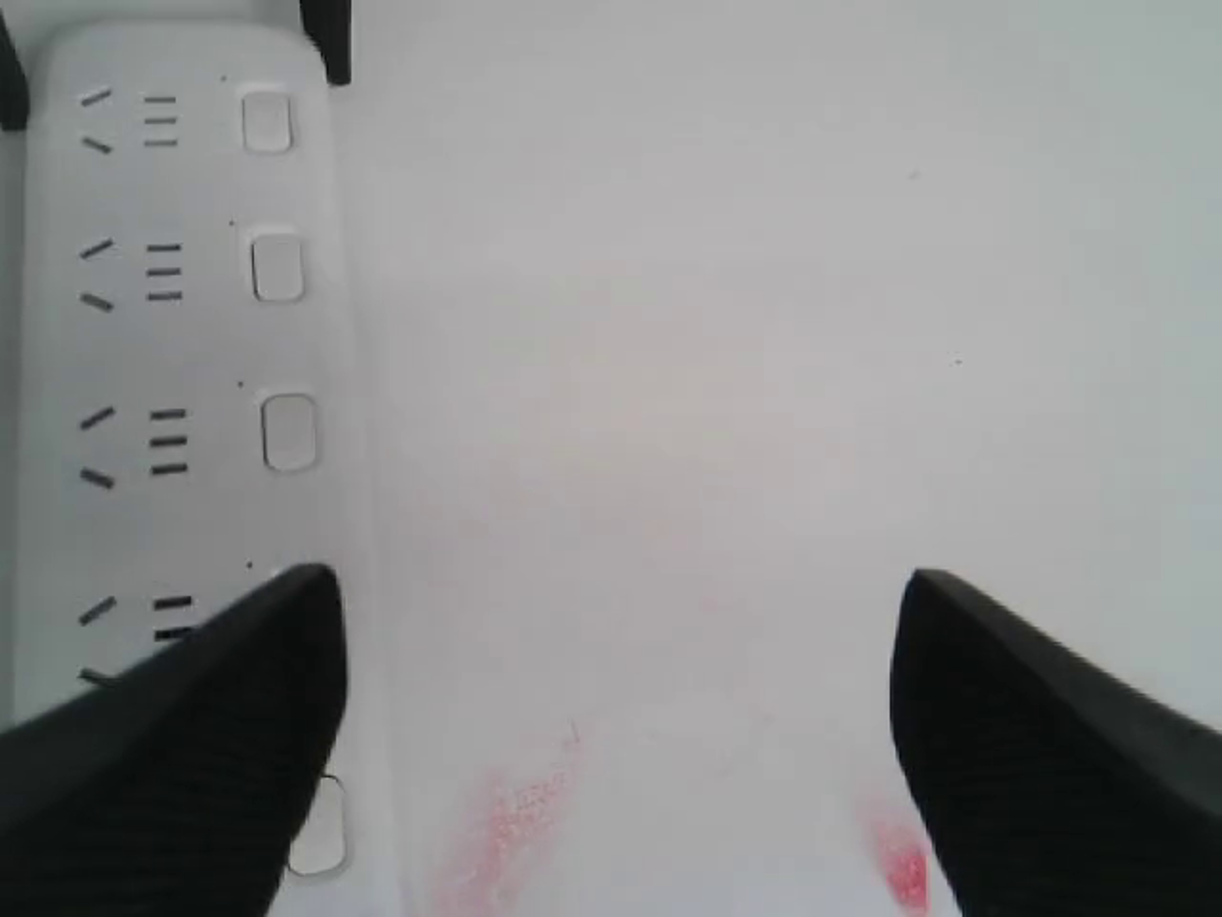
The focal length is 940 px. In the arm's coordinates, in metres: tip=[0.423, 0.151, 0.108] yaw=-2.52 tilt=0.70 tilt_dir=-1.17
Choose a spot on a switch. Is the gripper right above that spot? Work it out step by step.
Switch: at (291, 415)
Where the gripper would land: (513, 710)
Error right in the picture ~ -0.057 m
Error up in the picture ~ 0.063 m
Picture right, in the arm's axes = (cos(yaw), sin(yaw)) = (cos(-2.52), sin(-2.52)) = (-0.813, -0.582)
Picture up, in the arm's axes = (-sin(yaw), cos(yaw)) = (0.582, -0.813)
Move = error right * picture right + error up * picture up = -0.057 * (-0.813, -0.582) + 0.063 * (0.582, -0.813) = (0.083, -0.018) m
Target = tip + move = (0.423, 0.151) + (0.083, -0.018) = (0.506, 0.133) m
Distance to move = sqrt(0.083**2 + (-0.018)**2) = 0.085 m
Lined up (within 0.02 m)? 0.085 >= 0.02, so no
